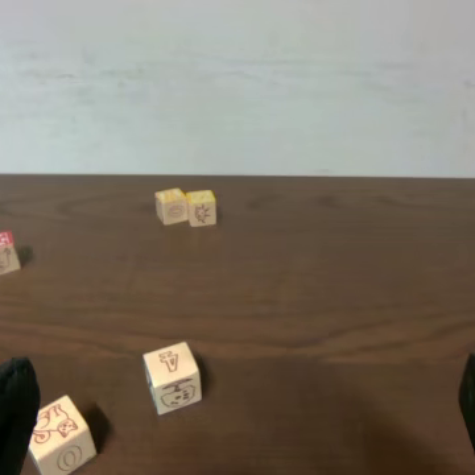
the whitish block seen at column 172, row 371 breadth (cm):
3.2
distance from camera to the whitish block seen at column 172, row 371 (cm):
27.4
